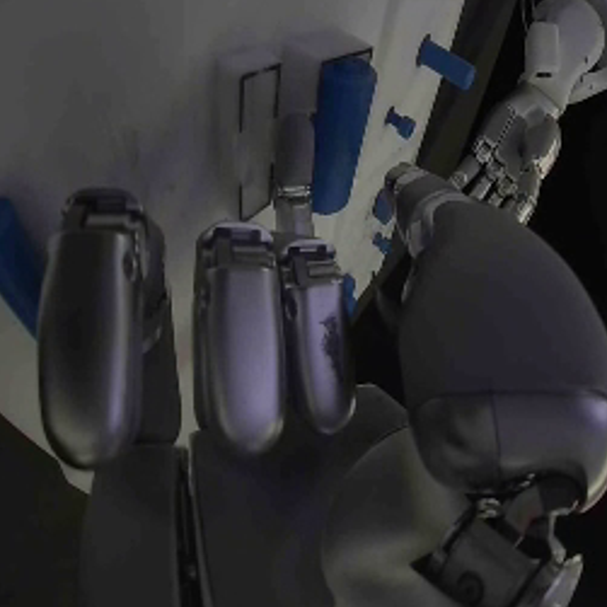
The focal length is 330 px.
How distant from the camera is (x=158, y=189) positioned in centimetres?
10.9

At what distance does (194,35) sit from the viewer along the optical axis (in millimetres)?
84

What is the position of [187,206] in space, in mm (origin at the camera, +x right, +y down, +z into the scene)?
(-47, -29, 124)

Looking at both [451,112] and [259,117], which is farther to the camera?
[451,112]

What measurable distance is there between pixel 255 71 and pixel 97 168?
57 mm

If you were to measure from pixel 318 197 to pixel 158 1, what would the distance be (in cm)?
10.2

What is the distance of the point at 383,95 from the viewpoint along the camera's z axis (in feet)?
0.615

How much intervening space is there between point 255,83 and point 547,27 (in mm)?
367

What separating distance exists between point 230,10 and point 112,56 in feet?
0.135

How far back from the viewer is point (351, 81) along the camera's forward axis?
0.116 m

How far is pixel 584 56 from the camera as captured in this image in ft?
0.763

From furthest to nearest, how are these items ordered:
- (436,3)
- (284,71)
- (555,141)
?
(555,141)
(436,3)
(284,71)

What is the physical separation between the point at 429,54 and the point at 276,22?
0.143m

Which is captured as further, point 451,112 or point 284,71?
point 451,112

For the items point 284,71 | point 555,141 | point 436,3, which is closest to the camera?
point 284,71

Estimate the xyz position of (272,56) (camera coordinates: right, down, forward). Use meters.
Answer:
(-0.013, -0.070, 0.103)

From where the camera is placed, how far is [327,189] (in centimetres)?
15.1

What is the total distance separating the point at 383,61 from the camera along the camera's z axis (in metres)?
0.167

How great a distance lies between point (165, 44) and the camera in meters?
0.080

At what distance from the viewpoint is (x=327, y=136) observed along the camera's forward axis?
131mm

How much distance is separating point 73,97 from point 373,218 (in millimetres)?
282

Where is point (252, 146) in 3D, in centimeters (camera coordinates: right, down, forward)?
(-2.0, -4.7, 11.8)

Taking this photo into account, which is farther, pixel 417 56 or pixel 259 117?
pixel 417 56
